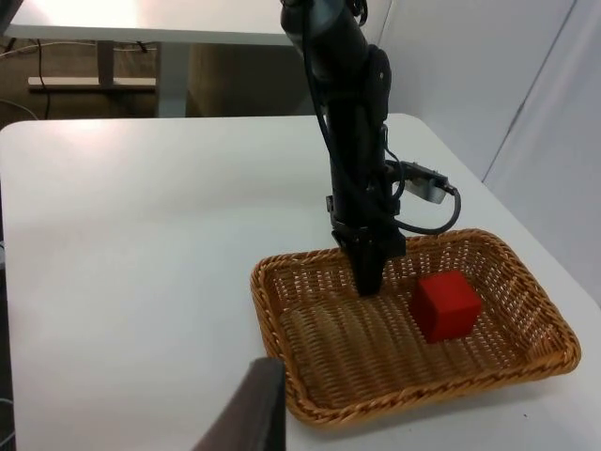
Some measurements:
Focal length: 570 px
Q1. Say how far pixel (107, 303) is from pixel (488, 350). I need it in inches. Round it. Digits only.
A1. 16

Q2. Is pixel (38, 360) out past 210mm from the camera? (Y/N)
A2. Y

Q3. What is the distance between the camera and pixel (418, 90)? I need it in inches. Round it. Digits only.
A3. 41

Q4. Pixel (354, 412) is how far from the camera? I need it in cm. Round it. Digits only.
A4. 49

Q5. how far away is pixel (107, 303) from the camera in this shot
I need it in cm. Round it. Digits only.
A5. 59

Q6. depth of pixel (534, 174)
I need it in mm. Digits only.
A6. 833

